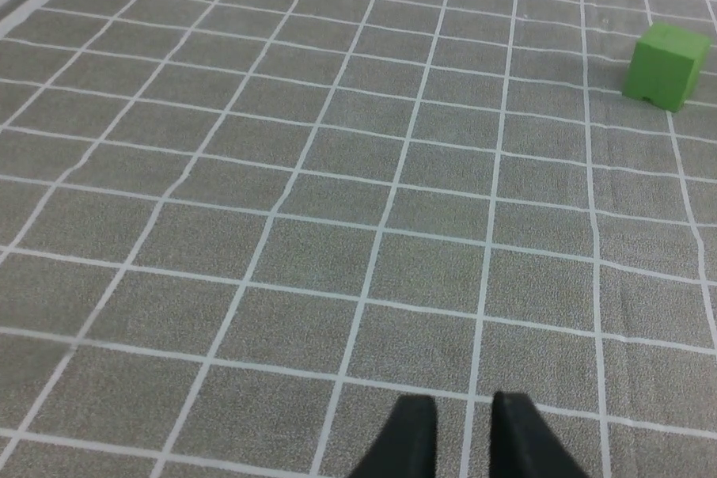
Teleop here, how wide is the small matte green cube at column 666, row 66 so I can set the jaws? 3.9 centimeters
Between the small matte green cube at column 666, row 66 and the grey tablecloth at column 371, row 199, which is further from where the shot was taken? the small matte green cube
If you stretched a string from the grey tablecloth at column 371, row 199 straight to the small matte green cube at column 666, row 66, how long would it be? 19.6 centimeters
